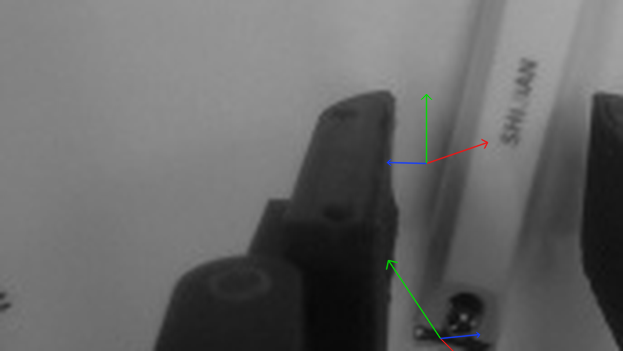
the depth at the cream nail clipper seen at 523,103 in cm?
10.6

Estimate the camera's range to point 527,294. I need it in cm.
11.1

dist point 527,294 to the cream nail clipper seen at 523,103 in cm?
2.8

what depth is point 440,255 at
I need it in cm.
10.8

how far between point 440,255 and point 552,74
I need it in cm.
2.9

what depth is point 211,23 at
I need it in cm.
11.7

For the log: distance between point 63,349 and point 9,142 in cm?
3.1

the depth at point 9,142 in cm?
12.3

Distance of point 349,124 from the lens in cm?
8.9

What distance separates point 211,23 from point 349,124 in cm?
3.8

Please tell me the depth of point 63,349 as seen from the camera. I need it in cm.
12.3

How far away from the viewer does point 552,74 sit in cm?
10.5

